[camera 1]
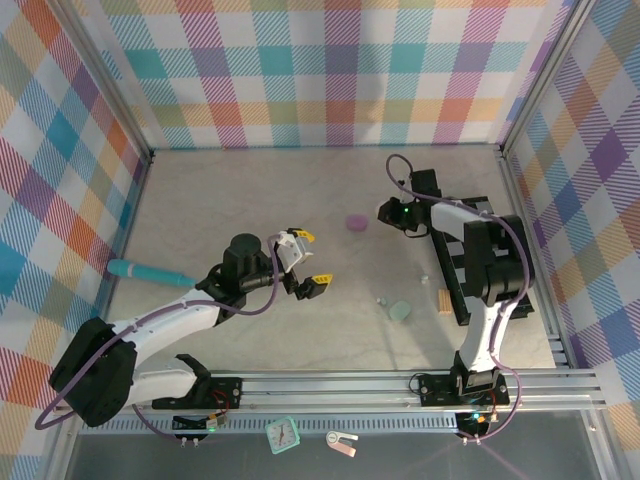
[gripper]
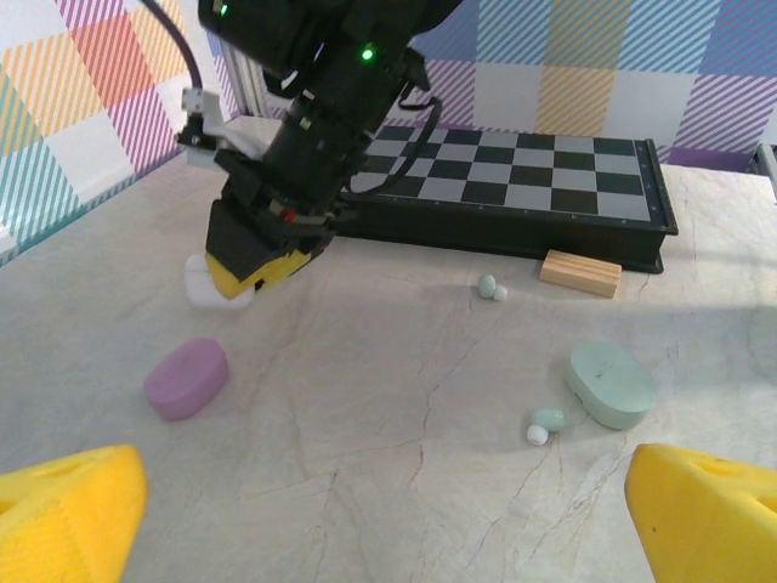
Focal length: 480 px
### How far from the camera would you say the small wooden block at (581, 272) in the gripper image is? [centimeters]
38.9 centimeters

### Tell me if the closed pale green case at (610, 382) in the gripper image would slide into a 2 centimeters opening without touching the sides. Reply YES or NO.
NO

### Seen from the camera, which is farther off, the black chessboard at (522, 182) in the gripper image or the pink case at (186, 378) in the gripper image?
the black chessboard

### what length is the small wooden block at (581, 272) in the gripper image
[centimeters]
6.1 centimeters

